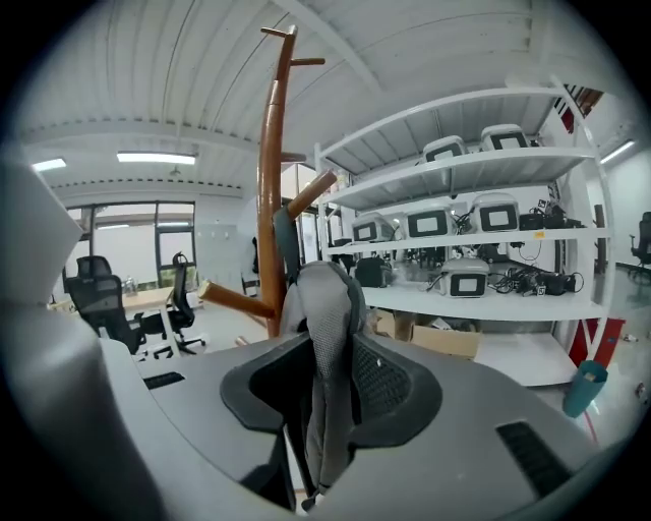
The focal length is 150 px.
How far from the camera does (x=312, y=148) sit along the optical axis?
203.1 centimetres

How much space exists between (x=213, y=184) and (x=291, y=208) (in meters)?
4.334

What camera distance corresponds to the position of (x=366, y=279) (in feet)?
4.191

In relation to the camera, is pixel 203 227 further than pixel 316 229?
No

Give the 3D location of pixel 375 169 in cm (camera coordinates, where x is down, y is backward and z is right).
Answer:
(-95.2, -144.9, 48.4)

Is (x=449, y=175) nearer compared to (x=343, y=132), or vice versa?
(x=449, y=175)

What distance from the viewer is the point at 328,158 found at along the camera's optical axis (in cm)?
122.4

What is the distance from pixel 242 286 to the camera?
3318 millimetres

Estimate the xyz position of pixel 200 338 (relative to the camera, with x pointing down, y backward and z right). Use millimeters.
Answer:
(1067, -1586, -1749)

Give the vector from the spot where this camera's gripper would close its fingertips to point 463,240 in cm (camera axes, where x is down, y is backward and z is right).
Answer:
(-14.6, -50.4, 65.9)

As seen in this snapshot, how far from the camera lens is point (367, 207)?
1454mm

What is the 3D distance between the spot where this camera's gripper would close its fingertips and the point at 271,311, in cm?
7.7

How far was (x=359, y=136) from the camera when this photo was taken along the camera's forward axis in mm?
916

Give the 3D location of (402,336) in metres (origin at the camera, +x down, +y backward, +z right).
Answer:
(0.555, -0.986, 0.524)

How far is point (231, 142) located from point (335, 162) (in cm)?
174.8

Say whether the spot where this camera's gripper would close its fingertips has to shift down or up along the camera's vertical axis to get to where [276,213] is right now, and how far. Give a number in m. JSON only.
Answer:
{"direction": "up", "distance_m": 0.103}

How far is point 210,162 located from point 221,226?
4.382ft

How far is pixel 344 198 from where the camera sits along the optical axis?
3.761 feet

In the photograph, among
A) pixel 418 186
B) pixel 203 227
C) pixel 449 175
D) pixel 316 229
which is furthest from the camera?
pixel 316 229

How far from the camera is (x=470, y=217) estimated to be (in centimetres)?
70.9

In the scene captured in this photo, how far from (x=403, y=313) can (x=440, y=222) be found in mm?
636

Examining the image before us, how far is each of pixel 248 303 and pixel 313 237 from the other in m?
6.165

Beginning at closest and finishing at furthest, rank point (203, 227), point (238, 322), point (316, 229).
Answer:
point (238, 322) < point (203, 227) < point (316, 229)

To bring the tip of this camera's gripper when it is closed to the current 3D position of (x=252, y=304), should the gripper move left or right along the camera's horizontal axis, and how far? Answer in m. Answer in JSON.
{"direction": "left", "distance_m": 0.069}

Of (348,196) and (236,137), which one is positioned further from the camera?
(236,137)

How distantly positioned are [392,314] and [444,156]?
107.0 cm

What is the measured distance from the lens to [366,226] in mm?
1178
